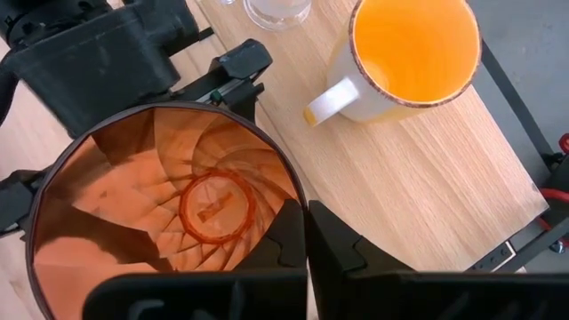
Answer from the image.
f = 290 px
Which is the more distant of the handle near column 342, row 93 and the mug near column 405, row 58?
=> mug
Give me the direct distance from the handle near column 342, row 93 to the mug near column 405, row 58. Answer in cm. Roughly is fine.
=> 7
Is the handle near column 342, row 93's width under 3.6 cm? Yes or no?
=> yes
